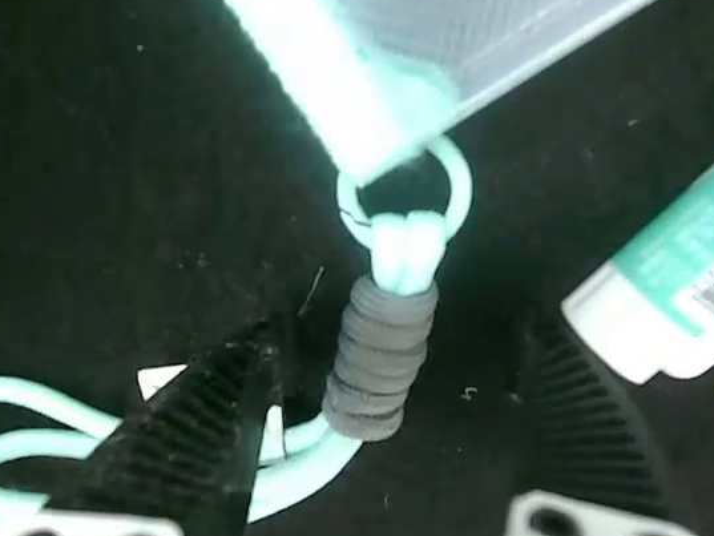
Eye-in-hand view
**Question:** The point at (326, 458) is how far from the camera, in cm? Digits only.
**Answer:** 13.7

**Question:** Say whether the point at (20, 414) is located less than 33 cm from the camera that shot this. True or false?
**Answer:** True

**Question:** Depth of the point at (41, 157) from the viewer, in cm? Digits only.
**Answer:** 12.1

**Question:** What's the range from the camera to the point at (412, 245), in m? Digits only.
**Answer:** 0.107

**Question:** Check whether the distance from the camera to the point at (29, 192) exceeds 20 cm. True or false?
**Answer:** False

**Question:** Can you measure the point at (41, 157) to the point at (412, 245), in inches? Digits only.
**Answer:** 3.0

